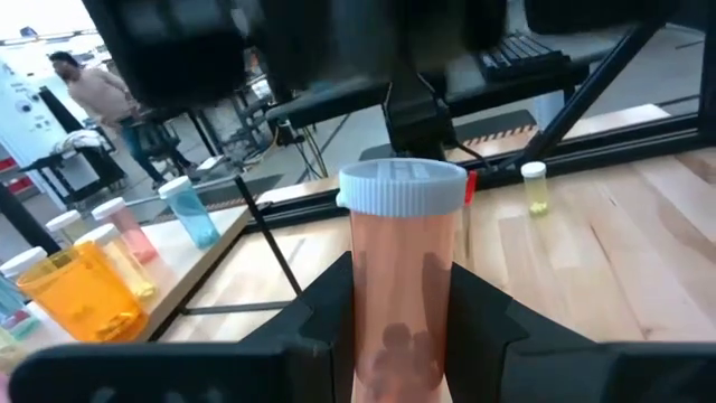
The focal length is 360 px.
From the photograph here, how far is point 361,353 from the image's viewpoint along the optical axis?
8.6 centimetres

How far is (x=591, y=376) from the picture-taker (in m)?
0.039

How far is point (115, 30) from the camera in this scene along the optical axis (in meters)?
0.116

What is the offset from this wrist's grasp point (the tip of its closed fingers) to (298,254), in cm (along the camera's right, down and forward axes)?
(-10.6, 5.7, 44.1)

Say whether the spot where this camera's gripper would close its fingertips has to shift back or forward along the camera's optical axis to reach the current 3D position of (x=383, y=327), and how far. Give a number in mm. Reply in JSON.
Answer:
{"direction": "back", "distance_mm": 28}

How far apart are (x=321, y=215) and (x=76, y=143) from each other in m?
5.338

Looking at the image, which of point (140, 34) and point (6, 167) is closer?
point (140, 34)

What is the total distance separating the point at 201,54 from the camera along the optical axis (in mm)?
123

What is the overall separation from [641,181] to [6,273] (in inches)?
24.28

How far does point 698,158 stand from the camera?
16.90 inches

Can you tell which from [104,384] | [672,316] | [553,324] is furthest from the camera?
[672,316]

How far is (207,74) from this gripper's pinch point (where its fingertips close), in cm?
9.4

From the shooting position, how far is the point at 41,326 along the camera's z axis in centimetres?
29.7

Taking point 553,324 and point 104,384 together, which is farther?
point 553,324

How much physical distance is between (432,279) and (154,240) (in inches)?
14.80

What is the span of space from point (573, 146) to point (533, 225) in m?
0.170

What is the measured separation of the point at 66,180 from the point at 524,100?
553.3cm

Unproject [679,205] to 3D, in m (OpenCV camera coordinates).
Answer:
(0.333, 0.001, 0.375)

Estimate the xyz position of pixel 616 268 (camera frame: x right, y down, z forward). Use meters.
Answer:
(0.238, 0.059, 0.335)

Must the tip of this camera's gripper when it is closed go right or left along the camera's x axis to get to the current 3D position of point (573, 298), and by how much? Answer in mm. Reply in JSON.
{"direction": "right", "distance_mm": 181}

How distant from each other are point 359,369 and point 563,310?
29.6 cm

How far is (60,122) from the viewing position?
14.673ft

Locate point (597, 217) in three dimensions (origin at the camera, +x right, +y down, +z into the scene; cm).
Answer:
(26.4, 1.4, 40.2)

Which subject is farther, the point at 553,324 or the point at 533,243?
the point at 533,243

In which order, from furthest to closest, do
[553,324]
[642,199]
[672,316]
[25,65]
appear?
[25,65] > [642,199] > [672,316] > [553,324]

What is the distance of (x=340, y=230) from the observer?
1.876 ft

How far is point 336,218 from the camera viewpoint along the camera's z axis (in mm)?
611
